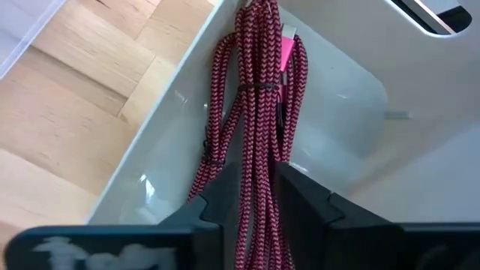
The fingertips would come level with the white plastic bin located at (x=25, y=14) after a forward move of 0.05 m.
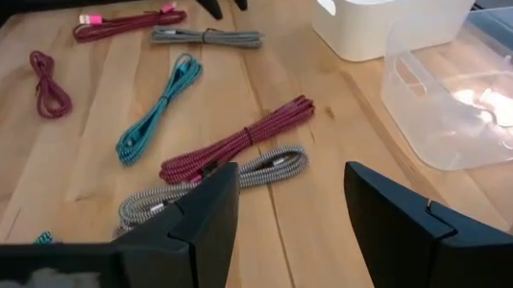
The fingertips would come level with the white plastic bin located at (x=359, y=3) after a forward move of 0.27 m.
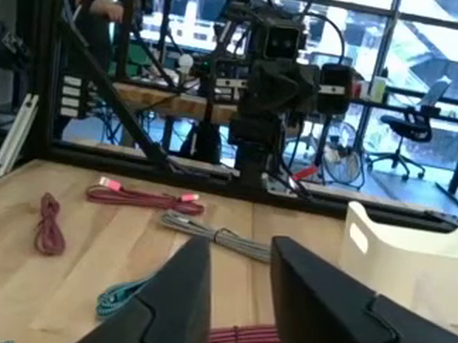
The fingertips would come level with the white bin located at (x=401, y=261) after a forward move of 0.31 m.
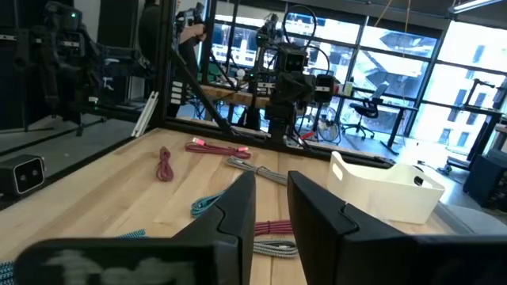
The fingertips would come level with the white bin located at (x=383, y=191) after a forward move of 0.31 m.
